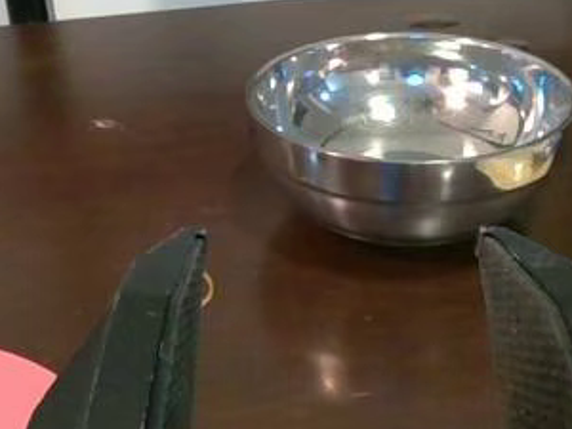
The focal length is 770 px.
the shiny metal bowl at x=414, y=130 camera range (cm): 41
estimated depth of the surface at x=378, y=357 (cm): 32
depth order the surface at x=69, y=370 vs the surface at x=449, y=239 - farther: surface at x=449, y=239
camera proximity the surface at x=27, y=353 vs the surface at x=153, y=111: surface at x=27, y=353
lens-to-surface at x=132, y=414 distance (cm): 7
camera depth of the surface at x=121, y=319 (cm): 8
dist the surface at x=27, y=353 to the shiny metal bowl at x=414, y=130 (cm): 22
